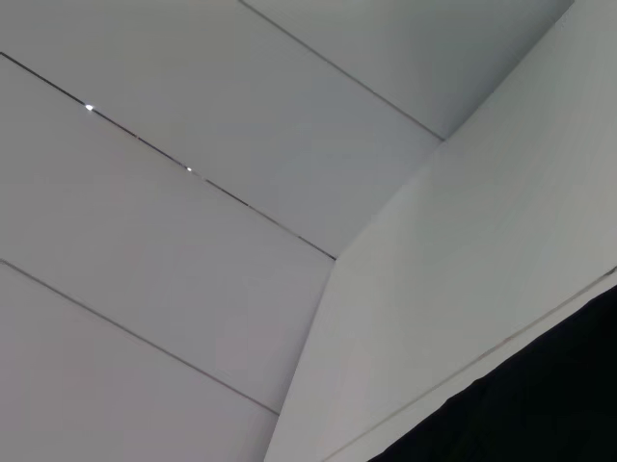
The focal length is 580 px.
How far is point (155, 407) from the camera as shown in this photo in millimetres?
956

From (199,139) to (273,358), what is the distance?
462mm

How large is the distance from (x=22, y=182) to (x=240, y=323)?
46.8 cm

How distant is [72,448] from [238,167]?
601 millimetres

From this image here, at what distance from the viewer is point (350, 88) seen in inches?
41.22

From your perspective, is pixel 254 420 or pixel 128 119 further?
pixel 128 119

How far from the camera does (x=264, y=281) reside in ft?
3.95

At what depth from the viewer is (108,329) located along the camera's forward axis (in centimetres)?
98.9

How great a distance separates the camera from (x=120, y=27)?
3.485 feet

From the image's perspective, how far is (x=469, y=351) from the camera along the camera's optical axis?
0.56 metres

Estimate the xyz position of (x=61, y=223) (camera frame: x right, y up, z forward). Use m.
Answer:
(-0.450, 0.016, 1.049)

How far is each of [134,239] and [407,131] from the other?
0.55 metres

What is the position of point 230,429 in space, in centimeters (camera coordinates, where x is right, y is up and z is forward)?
(-14.1, -33.4, 99.5)

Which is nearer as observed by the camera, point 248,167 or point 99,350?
point 99,350

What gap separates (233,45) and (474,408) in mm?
780

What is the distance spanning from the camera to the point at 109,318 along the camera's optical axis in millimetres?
1001

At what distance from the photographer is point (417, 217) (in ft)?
3.15

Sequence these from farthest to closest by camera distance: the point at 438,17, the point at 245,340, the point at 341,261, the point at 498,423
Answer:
the point at 341,261, the point at 245,340, the point at 438,17, the point at 498,423

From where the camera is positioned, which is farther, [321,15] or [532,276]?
[321,15]

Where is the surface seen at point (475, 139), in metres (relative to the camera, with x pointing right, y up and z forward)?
(0.254, 0.148, 0.923)

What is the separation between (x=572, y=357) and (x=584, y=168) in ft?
0.72

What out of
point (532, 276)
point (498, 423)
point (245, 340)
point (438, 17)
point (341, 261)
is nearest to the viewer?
point (498, 423)

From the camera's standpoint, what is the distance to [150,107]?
1155 millimetres
